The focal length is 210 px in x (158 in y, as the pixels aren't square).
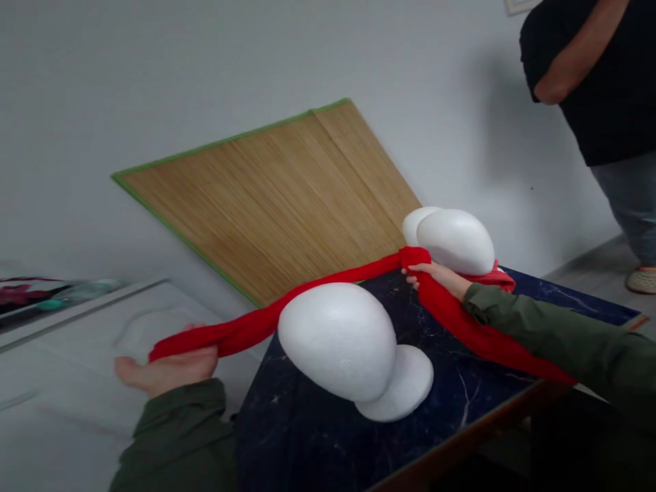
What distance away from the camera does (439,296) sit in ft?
0.974

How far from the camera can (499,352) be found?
9.98 inches

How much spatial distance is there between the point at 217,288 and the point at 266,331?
0.678m

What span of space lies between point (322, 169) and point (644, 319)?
1021 mm

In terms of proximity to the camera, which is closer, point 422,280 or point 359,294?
point 422,280

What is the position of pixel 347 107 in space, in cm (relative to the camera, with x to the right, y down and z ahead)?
(7.8, -67.8, 84.3)

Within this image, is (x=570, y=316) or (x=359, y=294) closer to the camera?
(x=570, y=316)

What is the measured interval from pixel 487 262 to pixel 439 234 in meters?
0.136

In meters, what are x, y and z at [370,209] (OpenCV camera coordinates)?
(0.176, -0.198, 0.890)

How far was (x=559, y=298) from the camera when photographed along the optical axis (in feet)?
1.001

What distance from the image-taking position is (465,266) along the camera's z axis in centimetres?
39.8

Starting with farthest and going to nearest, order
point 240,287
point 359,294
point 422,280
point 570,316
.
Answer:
point 240,287, point 359,294, point 422,280, point 570,316

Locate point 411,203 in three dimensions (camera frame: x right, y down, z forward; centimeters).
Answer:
(34.8, -24.5, 86.7)

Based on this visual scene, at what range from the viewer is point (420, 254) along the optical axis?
367 millimetres

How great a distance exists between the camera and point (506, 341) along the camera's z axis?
0.246 m

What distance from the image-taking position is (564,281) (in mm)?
988

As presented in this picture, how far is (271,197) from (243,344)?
67.9 centimetres

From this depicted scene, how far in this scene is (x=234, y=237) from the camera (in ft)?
3.100

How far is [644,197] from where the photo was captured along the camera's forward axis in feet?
1.623

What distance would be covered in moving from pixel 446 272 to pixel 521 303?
0.385 feet

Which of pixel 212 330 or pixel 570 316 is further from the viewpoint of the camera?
pixel 212 330

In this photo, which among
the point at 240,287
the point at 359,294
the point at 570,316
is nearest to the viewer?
the point at 570,316

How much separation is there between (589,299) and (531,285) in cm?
10.8
